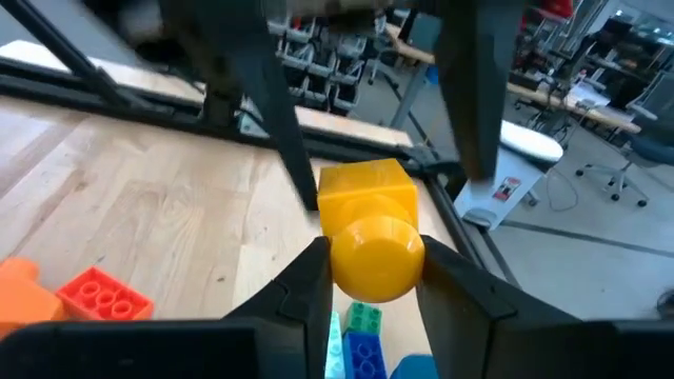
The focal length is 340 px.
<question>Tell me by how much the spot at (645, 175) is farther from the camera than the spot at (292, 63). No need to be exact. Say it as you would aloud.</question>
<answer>two hundred two centimetres</answer>
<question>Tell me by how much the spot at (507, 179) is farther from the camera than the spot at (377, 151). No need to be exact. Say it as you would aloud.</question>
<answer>one hundred twenty-nine centimetres</answer>
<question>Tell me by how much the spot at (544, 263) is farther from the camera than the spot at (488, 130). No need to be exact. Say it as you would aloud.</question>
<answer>one hundred ninety-eight centimetres</answer>
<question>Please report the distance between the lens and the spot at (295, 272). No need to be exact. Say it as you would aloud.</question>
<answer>eight centimetres</answer>
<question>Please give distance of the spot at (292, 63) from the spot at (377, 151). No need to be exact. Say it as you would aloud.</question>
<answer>one hundred sixty centimetres</answer>
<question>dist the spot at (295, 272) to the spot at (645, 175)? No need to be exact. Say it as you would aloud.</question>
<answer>five hundred forty-two centimetres</answer>
